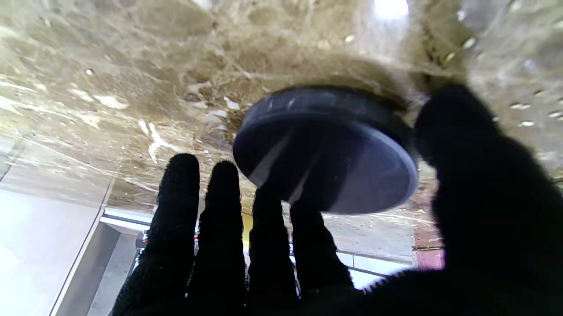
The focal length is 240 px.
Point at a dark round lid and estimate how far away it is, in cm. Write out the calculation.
Location: (323, 146)
Edge pixels: (236, 135), (415, 161)
Span in the image = sqrt((415 - 236)**2 + (161 - 135)**2) = 181 px
Real span ~ 7.7 cm
Distance from the camera = focal length * real span / span in the image = 240 * 7.7 / 181 = 10.2 cm
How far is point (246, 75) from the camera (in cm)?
9.6
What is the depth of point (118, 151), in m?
0.191
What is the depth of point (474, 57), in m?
0.074
